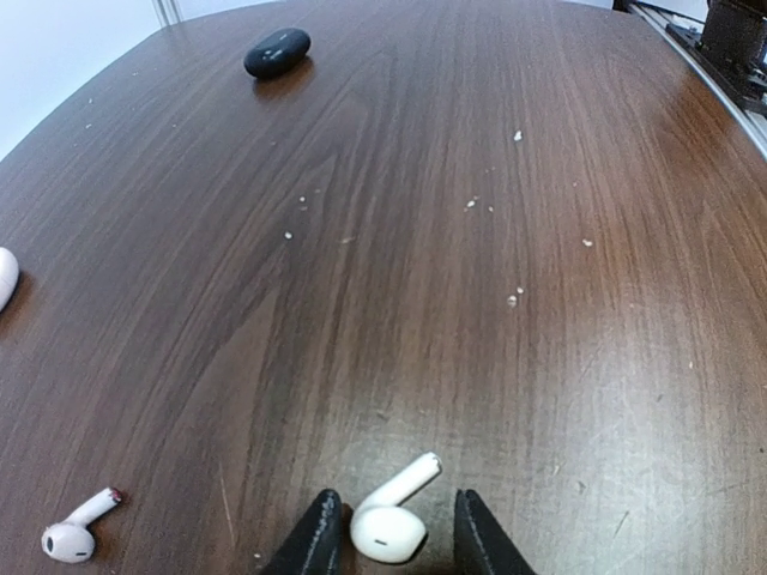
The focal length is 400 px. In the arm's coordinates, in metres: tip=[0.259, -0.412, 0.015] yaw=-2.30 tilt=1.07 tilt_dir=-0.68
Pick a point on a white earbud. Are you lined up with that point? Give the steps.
White earbud: pixel (387, 533)
Going straight down, the gripper lands at: (398, 508)
Error right in the picture: about -0.002 m
Error up in the picture: about -0.007 m
Picture right, in the arm's axes = (cos(yaw), sin(yaw)) = (cos(-2.30), sin(-2.30)) = (-0.666, -0.746)
Picture up, in the arm's axes = (-sin(yaw), cos(yaw)) = (0.746, -0.666)
Move = error right * picture right + error up * picture up = -0.002 * (-0.666, -0.746) + (-0.007) * (0.746, -0.666) = (-0.004, 0.006) m
Target = tip + move = (0.259, -0.412) + (-0.004, 0.006) = (0.255, -0.406) m
Distance to move = sqrt((-0.004)^2 + 0.006^2) = 0.007 m
Lined up (within 0.02 m)? 0.007 < 0.02, so yes
